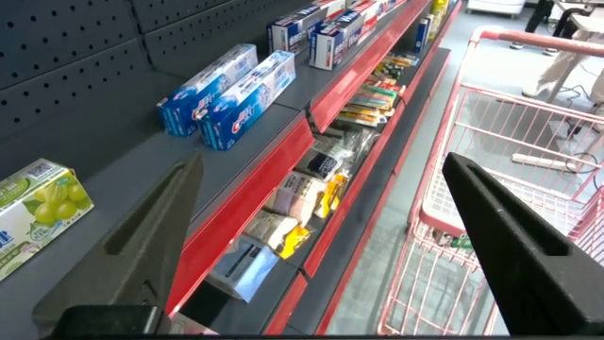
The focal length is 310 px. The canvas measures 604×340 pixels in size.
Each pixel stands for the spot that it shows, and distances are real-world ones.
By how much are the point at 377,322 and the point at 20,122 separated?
1.146 meters

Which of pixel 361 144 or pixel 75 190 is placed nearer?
pixel 75 190

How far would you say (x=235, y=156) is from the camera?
0.356 metres

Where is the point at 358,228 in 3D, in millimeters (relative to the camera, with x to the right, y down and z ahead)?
(227, 210, 1276)

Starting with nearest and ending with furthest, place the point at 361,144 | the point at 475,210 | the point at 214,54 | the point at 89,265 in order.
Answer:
the point at 89,265, the point at 475,210, the point at 214,54, the point at 361,144

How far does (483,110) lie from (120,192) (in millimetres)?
2275

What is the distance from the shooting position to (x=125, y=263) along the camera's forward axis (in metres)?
0.078

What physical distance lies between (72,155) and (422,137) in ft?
5.824

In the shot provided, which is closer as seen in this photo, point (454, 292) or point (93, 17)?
point (93, 17)

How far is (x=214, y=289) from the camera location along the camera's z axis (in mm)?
683

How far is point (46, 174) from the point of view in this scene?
10.72 inches

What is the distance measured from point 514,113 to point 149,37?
2220mm

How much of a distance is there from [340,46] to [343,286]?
881 millimetres

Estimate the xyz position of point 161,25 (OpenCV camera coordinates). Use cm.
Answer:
(-25.5, -27.5, 55.8)

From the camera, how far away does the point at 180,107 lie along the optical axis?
1.223 ft

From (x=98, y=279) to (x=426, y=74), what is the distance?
2322 mm

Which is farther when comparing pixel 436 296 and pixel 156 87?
pixel 436 296

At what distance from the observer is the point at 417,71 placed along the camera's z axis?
142.6 centimetres

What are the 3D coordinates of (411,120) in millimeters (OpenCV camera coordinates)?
(613, -319, 1759)

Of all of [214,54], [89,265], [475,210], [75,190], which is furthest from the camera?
[214,54]

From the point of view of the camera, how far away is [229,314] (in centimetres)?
64.5

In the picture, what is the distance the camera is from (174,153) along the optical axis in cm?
37.2

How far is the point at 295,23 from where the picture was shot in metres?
0.535
